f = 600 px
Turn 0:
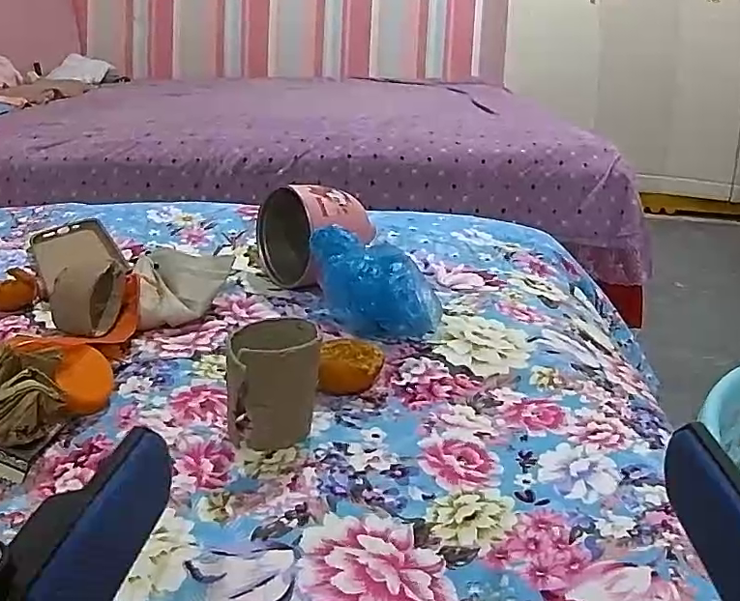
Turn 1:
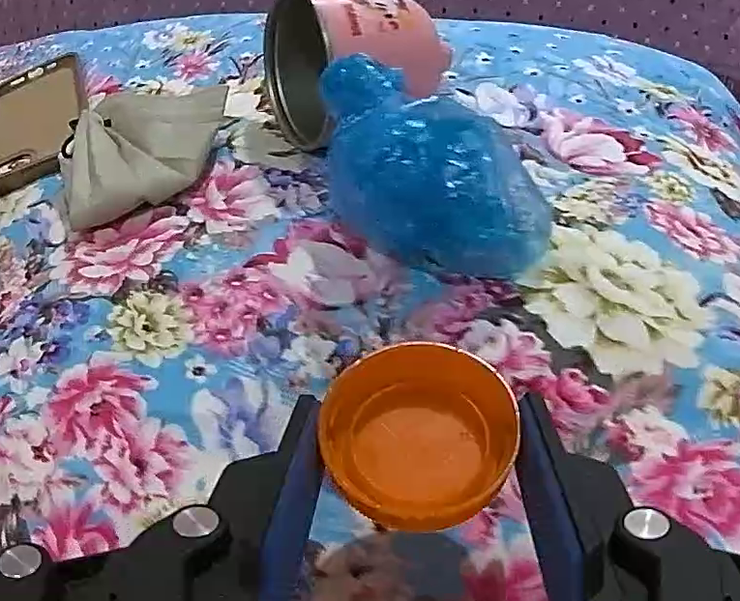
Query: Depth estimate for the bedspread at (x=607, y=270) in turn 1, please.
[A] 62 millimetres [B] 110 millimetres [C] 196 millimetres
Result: C
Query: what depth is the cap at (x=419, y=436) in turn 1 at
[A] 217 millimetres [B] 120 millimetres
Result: B
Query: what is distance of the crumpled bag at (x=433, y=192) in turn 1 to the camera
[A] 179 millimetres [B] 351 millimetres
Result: A
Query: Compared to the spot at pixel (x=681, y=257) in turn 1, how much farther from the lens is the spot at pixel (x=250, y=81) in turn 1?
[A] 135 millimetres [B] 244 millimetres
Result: A
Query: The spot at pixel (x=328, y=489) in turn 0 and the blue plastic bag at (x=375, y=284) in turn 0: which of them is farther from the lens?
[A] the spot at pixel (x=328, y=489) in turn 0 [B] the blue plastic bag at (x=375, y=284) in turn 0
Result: B
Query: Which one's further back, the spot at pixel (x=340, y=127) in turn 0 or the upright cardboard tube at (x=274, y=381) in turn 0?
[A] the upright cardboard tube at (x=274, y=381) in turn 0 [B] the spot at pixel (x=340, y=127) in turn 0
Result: B
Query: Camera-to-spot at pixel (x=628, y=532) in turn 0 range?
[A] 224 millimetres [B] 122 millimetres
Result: A
